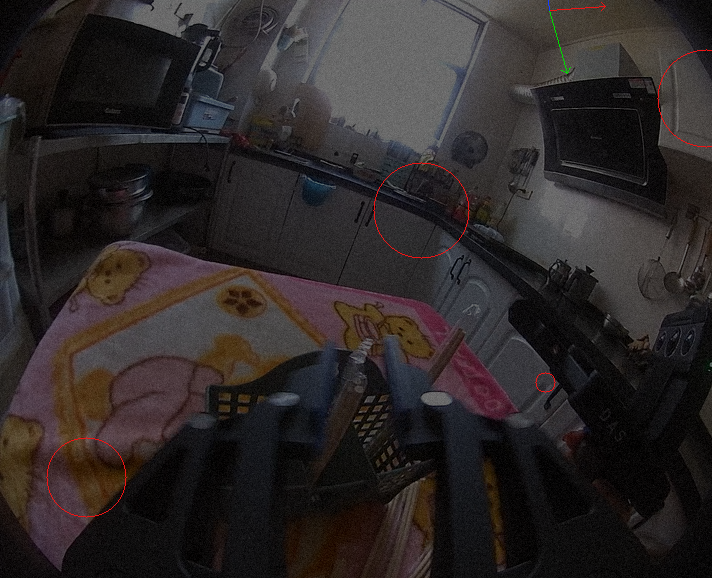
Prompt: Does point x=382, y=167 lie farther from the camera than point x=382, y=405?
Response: yes

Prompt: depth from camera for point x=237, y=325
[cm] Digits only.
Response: 39

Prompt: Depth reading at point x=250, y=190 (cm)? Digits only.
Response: 136

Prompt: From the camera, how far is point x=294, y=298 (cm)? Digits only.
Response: 52

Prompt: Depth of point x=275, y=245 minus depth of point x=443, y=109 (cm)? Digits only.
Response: -26

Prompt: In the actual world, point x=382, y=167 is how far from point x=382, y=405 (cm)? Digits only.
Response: 189

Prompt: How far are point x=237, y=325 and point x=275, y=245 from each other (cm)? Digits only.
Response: 120

